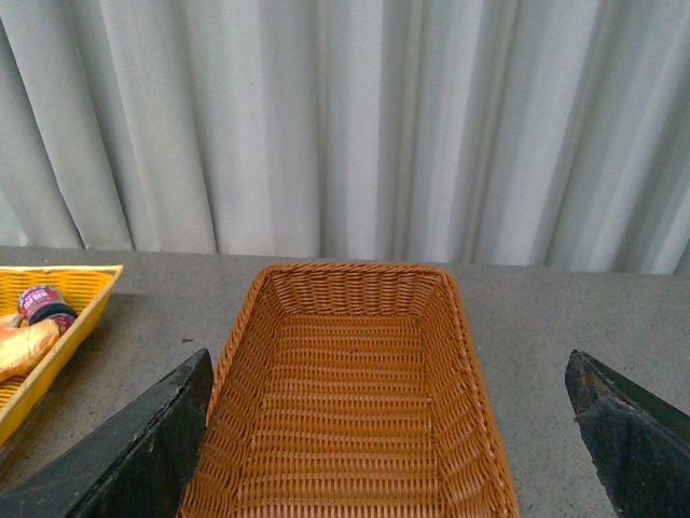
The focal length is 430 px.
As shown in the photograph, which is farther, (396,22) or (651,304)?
(651,304)

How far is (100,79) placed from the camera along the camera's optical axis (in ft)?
1.93

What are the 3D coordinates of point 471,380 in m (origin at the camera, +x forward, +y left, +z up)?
(0.381, -0.112, -0.103)

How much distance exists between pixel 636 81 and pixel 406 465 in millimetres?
556

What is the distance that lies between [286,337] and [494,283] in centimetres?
33.1

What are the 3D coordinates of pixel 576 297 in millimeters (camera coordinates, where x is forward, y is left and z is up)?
(619, -334, -48)

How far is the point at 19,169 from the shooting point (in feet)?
2.10

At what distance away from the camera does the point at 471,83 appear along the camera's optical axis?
0.56 m

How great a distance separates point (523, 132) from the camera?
0.61 metres

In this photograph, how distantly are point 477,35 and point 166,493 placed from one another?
0.59 metres

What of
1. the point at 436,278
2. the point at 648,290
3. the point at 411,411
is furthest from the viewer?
the point at 648,290

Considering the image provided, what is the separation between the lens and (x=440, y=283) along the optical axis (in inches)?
20.48

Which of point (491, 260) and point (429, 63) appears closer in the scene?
point (429, 63)

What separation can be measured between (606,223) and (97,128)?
30.26 inches

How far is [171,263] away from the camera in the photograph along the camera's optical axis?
0.69 metres

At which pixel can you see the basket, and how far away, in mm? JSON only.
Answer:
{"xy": [345, 400], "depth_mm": 431}

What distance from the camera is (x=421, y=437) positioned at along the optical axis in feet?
1.30

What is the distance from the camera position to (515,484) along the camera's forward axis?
0.37 meters
